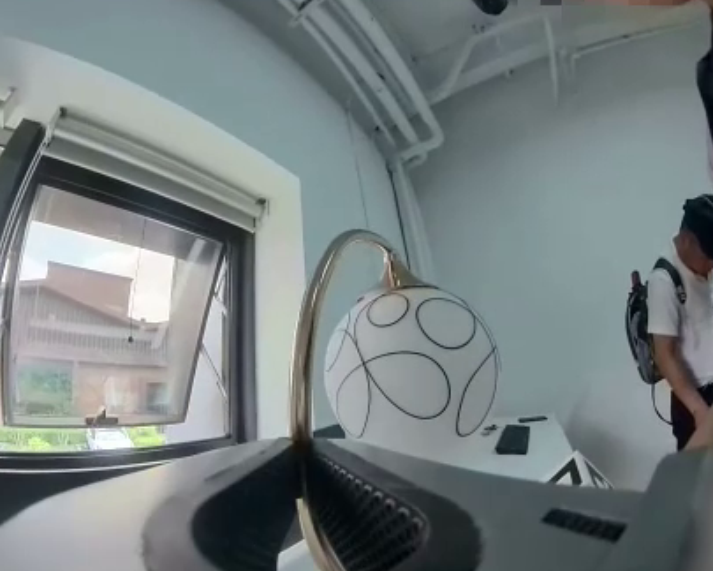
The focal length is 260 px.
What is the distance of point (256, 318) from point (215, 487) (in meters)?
0.774

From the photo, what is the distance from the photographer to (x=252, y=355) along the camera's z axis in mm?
726

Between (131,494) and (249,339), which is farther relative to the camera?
(249,339)

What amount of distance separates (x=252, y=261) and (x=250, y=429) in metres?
0.525

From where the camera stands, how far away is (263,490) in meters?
0.068

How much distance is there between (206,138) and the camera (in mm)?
597

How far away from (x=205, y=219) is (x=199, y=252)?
0.333 feet

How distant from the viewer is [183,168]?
1.921 feet

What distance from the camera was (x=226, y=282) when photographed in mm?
742

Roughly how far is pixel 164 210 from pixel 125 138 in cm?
21.2

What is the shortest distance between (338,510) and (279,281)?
2.458ft

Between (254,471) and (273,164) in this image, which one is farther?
(273,164)

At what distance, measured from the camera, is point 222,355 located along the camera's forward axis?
2.326 ft

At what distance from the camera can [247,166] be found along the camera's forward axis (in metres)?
0.716

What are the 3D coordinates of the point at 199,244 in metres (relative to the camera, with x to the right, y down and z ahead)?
(-0.451, -0.131, 0.686)

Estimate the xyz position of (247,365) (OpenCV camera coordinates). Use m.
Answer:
(-0.317, 0.236, 0.710)

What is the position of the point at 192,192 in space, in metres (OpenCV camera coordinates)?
(-0.439, -0.269, 0.630)

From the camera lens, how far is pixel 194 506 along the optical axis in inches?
1.66

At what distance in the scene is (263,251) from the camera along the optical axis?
82.0 cm

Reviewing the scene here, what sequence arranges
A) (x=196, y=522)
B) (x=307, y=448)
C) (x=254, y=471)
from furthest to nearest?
(x=307, y=448)
(x=254, y=471)
(x=196, y=522)

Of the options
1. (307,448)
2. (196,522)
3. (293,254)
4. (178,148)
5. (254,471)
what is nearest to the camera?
(196,522)

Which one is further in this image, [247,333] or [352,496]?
[247,333]

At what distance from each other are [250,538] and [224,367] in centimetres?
74.8
